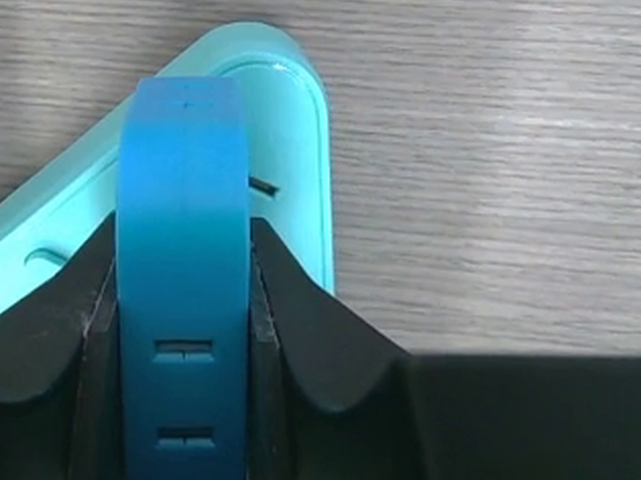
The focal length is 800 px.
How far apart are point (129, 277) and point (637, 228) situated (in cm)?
14.5

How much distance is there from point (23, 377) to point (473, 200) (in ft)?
0.473

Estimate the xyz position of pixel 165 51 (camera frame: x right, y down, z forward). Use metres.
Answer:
(-0.037, -0.045, 0.186)

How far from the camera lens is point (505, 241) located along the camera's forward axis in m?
0.203

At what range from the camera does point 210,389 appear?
10.4cm

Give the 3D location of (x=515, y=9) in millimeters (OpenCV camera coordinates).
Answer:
(44, -53, 185)

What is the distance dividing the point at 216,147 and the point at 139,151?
10 mm

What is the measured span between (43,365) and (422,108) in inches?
5.26

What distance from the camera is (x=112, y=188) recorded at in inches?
5.84

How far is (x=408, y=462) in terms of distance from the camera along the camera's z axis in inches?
1.84

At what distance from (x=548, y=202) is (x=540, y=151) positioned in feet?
0.042

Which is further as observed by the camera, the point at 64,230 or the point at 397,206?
the point at 397,206

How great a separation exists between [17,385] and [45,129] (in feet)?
0.444

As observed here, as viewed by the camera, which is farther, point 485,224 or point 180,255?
point 485,224

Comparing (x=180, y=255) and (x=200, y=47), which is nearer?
(x=180, y=255)

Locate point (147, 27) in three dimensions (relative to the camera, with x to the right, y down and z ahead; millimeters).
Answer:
(-41, -51, 184)

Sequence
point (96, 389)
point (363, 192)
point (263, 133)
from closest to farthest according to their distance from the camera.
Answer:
point (96, 389) → point (263, 133) → point (363, 192)

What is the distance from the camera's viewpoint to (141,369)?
0.101m

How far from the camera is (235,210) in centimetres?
9.8

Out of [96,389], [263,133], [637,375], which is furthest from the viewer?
[263,133]

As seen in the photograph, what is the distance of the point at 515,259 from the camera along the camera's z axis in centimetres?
20.5

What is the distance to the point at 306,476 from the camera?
69 millimetres

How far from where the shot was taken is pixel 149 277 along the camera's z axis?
9.7 cm
